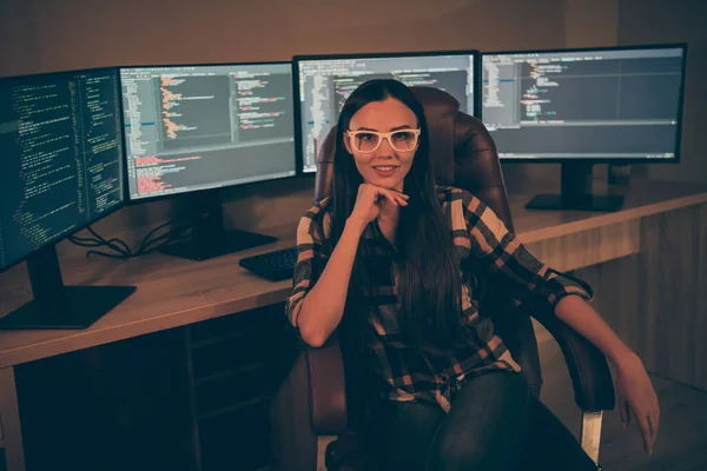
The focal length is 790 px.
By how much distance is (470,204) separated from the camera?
65.7 inches

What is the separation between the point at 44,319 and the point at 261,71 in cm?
92

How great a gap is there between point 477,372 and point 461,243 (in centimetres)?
27

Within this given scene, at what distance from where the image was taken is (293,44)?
2.41 m

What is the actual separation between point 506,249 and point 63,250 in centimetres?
119

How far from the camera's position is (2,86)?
1365 mm

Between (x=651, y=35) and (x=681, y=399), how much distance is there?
1353 millimetres

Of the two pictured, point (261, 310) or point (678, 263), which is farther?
point (678, 263)

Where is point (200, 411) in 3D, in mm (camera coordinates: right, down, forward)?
(-419, 484, 2164)

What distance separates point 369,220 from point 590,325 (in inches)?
18.6

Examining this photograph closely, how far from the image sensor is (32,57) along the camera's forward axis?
1.96m

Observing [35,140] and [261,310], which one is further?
[261,310]

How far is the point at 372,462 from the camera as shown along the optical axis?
1401 mm

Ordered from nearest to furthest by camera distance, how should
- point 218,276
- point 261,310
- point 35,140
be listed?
point 35,140 < point 218,276 < point 261,310

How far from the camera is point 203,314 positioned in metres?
1.68

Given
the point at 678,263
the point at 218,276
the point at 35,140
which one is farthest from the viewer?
the point at 678,263

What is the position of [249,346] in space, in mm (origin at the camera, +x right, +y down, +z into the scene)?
(-287, 307, 2172)

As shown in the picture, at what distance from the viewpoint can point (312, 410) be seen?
1338 millimetres

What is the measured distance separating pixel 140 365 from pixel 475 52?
1325 mm

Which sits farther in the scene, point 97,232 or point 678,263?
point 678,263

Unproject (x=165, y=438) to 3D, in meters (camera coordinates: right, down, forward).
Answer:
(-0.51, 0.55, 2.14)

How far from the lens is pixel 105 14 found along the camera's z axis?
206 centimetres

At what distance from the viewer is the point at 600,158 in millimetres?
2430
